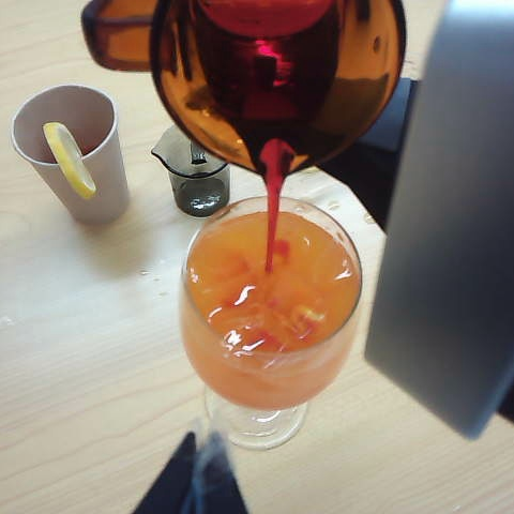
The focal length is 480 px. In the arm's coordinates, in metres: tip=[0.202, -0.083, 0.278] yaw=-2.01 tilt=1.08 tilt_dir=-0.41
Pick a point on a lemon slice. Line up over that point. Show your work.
Lemon slice: pixel (69, 159)
Spot straight below the gripper: below the image
Gap right in the image: about -0.109 m
Gap up in the image: about 0.193 m
Image right, in the arm's axes = (cos(yaw), sin(yaw)) = (cos(-2.01), sin(-2.01)) = (-0.425, -0.905)
Image up, in the arm's axes = (-sin(yaw), cos(yaw)) = (0.905, -0.425)
Move = gap right * image right + gap up * image up = -0.109 * (-0.425, -0.905) + 0.193 * (0.905, -0.425) = (0.221, 0.017) m
New position = tip + move = (0.202, -0.083) + (0.221, 0.017) = (0.423, -0.066) m
Distance to move = sqrt(0.221^2 + 0.017^2) = 0.222 m
Lined up already (within 0.02 m)? 0.222 >= 0.02, so no
